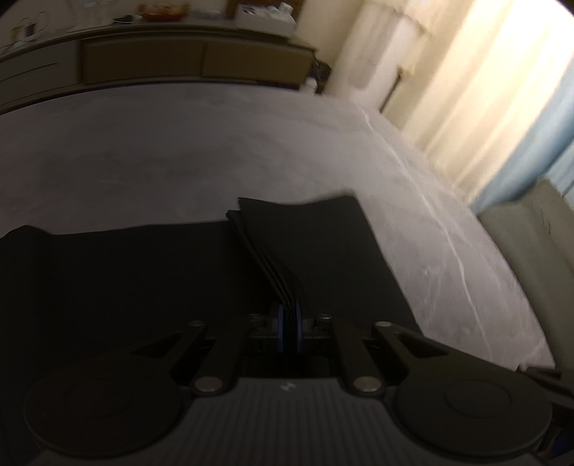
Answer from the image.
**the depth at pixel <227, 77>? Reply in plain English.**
From where the picture was taken, pixel <227, 77> is about 113.4 cm away.

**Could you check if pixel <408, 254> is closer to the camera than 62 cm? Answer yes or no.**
yes

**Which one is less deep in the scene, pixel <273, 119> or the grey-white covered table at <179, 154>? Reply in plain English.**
Of pixel <273, 119> and the grey-white covered table at <179, 154>, nearest the camera position is the grey-white covered table at <179, 154>.

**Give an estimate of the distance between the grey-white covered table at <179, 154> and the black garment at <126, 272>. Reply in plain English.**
Between the grey-white covered table at <179, 154> and the black garment at <126, 272>, the distance is 13.6 cm.

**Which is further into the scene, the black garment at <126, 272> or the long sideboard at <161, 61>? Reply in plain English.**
Comparing how far the black garment at <126, 272> and the long sideboard at <161, 61> are from the camera, the farther is the long sideboard.

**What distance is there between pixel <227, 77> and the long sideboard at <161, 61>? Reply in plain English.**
The long sideboard at <161, 61> lies at a distance from pixel <227, 77> of about 34.6 cm.

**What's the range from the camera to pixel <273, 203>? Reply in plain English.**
The depth at pixel <273, 203> is 22.9 cm.

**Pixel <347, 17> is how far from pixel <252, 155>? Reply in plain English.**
Measured in 3D, the distance from pixel <252, 155> to pixel <347, 17> is 193.1 cm.

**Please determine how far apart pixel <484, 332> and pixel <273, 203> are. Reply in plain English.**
Pixel <273, 203> lies at a distance from pixel <484, 332> of about 25.8 cm.

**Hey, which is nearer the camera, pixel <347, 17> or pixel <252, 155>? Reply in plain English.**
Between pixel <347, 17> and pixel <252, 155>, the one more in the foreground is pixel <252, 155>.

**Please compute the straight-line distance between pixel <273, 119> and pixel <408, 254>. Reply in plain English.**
Taking depth into account, pixel <273, 119> and pixel <408, 254> are 24.4 cm apart.

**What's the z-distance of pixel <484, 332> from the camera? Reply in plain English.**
Pixel <484, 332> is at a depth of 22.4 cm.

